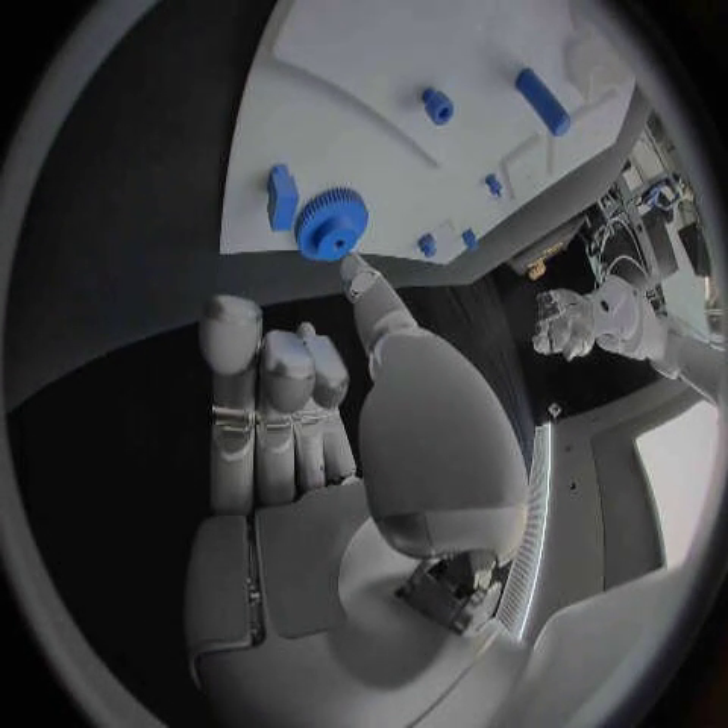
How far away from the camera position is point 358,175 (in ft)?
0.396

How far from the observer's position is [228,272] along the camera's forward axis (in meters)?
0.155

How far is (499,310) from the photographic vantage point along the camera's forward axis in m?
2.049

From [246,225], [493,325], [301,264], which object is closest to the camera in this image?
[246,225]

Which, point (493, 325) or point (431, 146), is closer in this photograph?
point (431, 146)

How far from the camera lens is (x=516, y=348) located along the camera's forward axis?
222.6 cm

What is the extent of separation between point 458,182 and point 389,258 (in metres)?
0.126

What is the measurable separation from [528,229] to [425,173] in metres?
0.459

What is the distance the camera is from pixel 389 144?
10.4cm

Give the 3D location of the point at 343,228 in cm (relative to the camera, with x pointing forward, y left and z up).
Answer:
(13.6, 1.0, 7.9)

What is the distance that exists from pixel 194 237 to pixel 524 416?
8.790 ft

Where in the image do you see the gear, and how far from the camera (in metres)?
(328, 223), 0.134 metres

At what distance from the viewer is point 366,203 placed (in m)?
0.151

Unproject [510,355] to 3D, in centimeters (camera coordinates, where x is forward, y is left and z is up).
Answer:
(191.8, -170.8, 7.7)

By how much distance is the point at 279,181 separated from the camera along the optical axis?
0.087 meters

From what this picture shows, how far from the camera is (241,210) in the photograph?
0.344 ft

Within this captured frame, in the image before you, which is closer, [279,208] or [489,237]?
[279,208]

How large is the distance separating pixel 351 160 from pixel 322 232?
0.047 m
